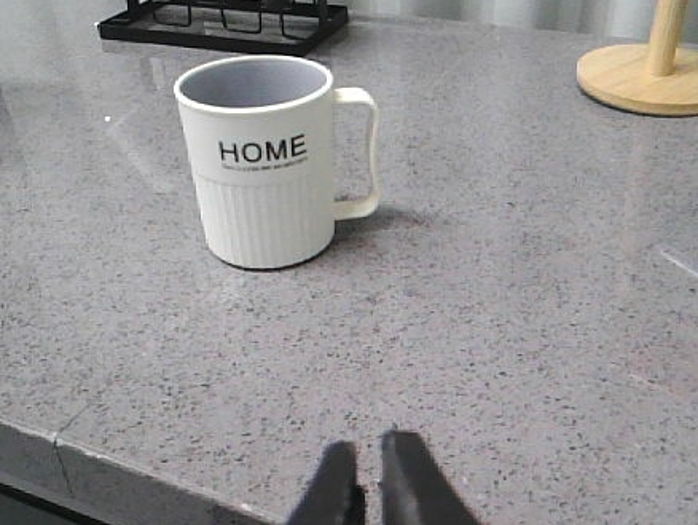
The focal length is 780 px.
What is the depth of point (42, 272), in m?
0.429
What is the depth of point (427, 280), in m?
0.407
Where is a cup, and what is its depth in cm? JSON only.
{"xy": [258, 110], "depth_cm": 35.1}
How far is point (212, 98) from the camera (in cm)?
41.0
